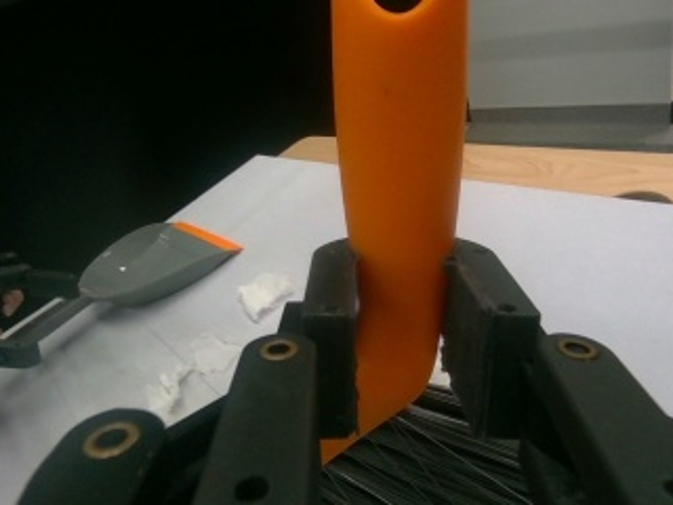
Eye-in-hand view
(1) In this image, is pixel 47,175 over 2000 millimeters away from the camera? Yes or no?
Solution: no
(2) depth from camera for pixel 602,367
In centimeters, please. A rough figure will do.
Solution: 6 centimeters
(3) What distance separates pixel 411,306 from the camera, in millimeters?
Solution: 95 millimeters
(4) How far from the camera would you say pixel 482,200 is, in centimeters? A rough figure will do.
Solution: 41 centimeters
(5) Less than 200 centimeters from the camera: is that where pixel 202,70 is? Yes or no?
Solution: yes
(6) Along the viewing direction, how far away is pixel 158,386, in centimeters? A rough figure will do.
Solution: 39 centimeters
